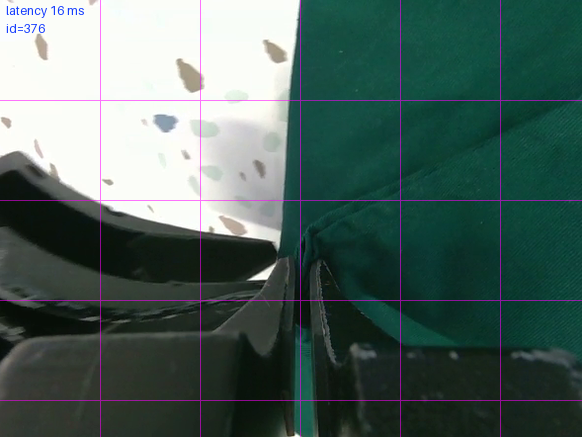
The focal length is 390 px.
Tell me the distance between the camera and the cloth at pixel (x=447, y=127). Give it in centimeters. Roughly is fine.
13 centimeters.
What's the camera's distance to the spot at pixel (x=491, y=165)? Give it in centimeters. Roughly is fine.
12 centimeters.
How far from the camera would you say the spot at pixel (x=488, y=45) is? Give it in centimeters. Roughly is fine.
12 centimeters.
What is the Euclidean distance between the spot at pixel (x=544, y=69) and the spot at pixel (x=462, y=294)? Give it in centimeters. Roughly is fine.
8 centimeters.
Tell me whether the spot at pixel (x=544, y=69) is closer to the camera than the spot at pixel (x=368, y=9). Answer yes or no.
Yes.
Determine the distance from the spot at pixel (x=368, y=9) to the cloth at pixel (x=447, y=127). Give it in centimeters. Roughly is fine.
5 centimeters.
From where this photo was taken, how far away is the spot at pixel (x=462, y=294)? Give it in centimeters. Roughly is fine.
14 centimeters.
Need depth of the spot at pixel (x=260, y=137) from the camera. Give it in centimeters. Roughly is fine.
20 centimeters.
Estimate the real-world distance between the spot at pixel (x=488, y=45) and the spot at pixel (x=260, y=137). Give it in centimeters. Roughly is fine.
11 centimeters.
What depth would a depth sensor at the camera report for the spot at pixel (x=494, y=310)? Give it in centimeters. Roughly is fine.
14 centimeters.
